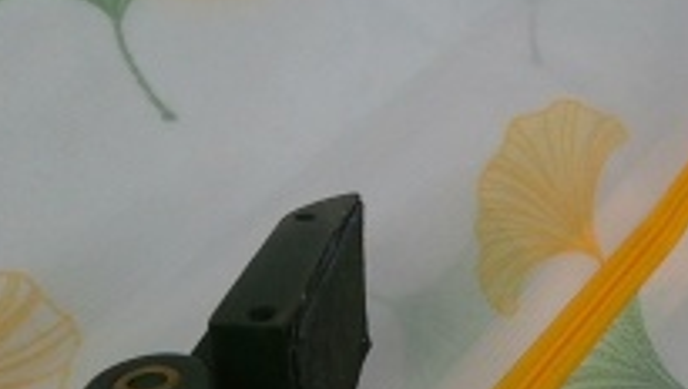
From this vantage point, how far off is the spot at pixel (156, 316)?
approximately 15.2 centimeters
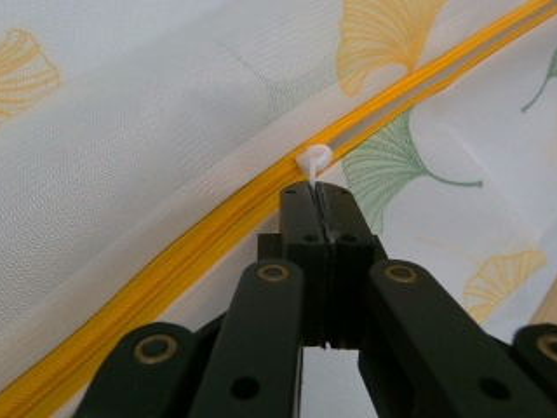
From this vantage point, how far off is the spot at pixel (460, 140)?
approximately 17.6 centimeters
